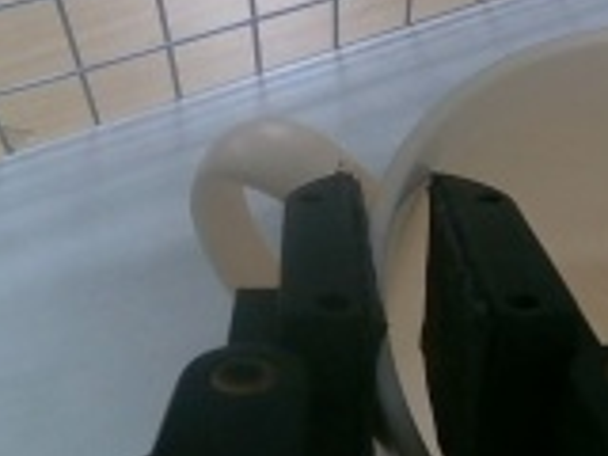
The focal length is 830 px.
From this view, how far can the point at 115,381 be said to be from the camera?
18.7 centimetres

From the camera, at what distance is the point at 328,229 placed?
3.80 inches

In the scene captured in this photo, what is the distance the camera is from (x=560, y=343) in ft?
0.25

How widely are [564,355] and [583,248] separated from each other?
0.350ft

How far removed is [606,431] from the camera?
2.56 inches

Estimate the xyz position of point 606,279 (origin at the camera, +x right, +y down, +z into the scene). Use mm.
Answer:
(66, 11, 180)

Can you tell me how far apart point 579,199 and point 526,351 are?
0.10m

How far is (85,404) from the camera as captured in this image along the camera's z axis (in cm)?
18.4

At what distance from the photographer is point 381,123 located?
232 millimetres

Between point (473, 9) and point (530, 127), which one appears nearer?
point (530, 127)

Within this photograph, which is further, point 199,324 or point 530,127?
point 199,324

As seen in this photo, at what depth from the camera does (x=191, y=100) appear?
0.790 ft

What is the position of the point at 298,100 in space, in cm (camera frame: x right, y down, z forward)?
(-0.2, -3.7, 23.9)

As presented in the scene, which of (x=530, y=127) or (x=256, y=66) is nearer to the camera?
(x=530, y=127)

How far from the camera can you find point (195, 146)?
0.23 metres

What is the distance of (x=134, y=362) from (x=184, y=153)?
2.54 inches

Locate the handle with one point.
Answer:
(248, 169)

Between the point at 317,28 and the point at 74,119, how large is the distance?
0.274ft
